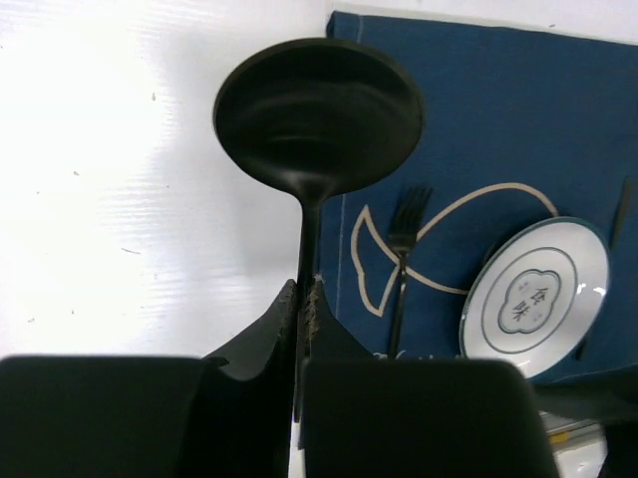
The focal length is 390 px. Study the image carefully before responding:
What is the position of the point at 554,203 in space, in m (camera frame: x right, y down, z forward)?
(0.216, -0.036, 0.356)

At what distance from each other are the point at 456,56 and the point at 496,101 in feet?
0.169

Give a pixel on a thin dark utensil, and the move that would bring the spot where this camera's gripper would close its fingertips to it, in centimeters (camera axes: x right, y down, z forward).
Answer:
(625, 209), offset (31.5, -5.0, 24.1)

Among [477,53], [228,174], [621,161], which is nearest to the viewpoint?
[228,174]

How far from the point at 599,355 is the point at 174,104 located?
525 millimetres

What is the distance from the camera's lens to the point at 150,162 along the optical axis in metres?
0.243

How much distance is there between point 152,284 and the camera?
0.268 meters

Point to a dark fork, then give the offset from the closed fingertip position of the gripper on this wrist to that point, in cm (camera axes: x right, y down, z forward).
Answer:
(404,250), offset (7.6, -1.0, 17.1)

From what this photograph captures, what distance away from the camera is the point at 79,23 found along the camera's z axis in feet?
0.685

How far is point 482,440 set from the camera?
0.099 feet

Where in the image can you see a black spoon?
(319, 111)

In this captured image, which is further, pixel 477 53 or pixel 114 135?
pixel 477 53

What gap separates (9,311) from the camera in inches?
9.66

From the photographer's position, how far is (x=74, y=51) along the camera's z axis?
212mm

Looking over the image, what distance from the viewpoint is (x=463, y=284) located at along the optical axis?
355mm

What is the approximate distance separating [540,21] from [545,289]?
0.242 meters

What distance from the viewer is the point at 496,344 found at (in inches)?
15.43

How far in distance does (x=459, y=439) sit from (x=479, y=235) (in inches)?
13.31

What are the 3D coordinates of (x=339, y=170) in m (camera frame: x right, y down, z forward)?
(0.007, -0.026, 0.141)

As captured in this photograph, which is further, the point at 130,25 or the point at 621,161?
the point at 621,161
